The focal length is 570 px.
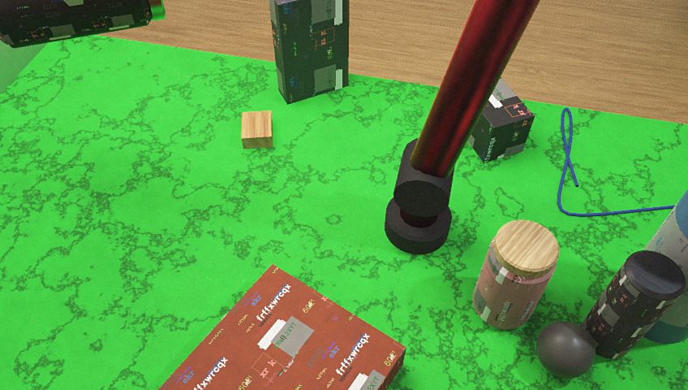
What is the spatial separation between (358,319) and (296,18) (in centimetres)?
40.7

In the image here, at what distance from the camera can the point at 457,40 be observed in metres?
1.996

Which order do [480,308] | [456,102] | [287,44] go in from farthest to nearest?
[287,44], [480,308], [456,102]

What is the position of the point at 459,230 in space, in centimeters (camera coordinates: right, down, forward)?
(14.5, 4.4, 71.5)

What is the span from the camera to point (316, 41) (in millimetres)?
799

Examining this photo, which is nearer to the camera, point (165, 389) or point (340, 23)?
point (165, 389)

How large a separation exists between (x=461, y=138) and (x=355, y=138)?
0.280m

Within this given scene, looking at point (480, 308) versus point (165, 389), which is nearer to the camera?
point (165, 389)

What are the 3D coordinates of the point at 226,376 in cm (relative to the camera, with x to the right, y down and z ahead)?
(-11.3, 17.4, 55.0)

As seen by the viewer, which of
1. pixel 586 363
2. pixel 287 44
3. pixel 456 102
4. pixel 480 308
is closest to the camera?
pixel 456 102

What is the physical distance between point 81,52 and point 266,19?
1210mm

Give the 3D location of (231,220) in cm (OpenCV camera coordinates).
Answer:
(-14.2, 3.2, 72.3)

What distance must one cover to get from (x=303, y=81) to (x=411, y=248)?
315 millimetres

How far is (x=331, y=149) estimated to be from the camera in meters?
0.803

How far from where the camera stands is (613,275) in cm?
67.5

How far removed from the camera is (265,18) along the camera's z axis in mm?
2075

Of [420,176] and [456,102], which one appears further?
[420,176]

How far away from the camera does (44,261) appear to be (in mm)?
683

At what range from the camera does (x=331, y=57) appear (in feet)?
2.730

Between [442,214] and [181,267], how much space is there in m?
0.317

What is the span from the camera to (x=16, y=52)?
891 millimetres

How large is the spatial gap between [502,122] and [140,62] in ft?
1.892

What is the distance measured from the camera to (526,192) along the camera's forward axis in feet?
2.474
